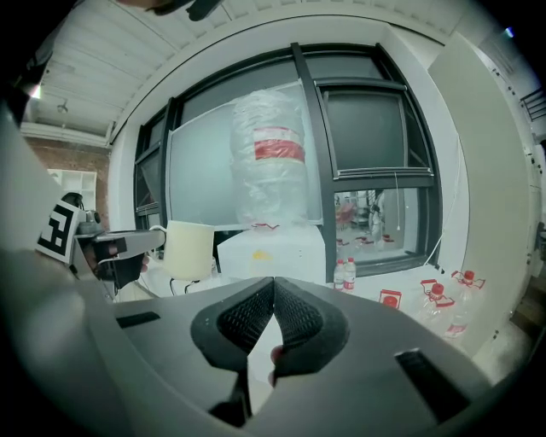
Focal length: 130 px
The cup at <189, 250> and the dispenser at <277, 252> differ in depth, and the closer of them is the cup.
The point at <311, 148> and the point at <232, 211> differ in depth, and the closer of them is the point at <311, 148>.
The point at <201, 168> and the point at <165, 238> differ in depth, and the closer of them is the point at <165, 238>.
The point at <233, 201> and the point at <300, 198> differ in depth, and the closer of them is the point at <300, 198>.
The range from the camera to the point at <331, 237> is 830 mm.
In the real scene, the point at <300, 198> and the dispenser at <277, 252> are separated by 170 mm, point to point.
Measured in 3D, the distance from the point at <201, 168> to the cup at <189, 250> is 1232 mm.
